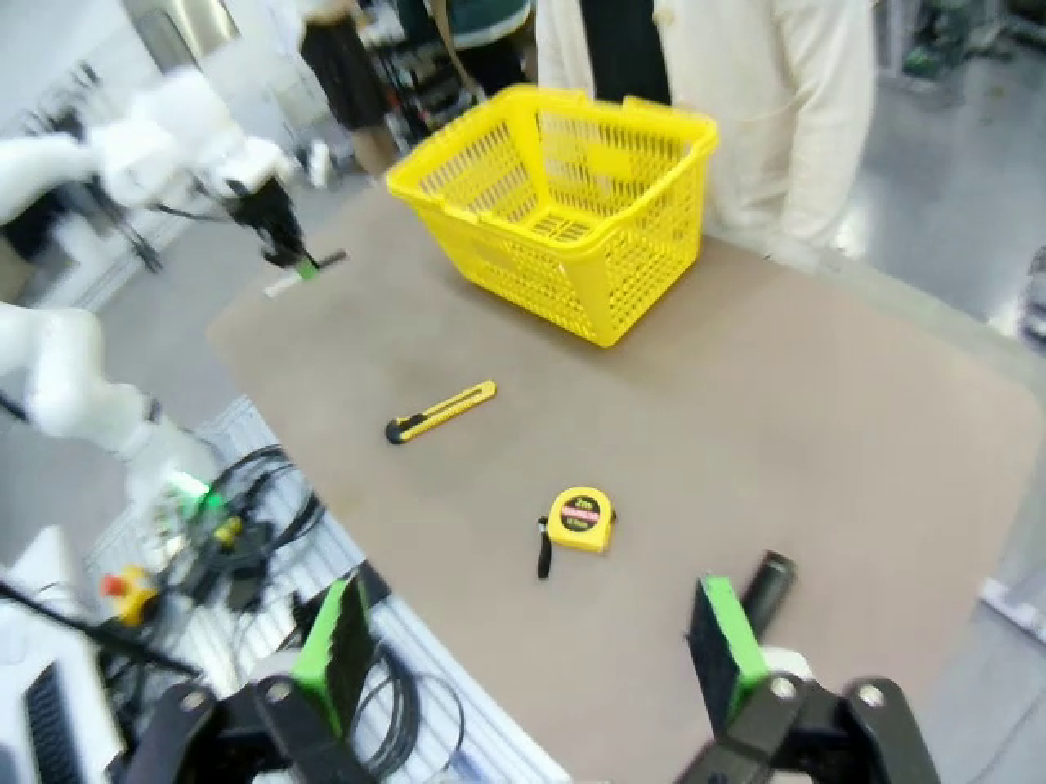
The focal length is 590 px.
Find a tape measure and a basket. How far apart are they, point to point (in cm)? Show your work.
Tape measure: pixel (579, 521), depth ≈ 54.6 cm
Basket: pixel (561, 200), depth ≈ 86.0 cm
Difference in the image plane ≈ 42.0 cm
Depth difference = 86.0 − 54.6 = 31.4 cm
Distance = √(difference in the image plane² + depth difference²) = √(42.0² + 31.4²) = 52.4 cm
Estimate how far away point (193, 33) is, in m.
3.230
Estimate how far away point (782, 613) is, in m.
0.457
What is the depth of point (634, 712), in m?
0.445
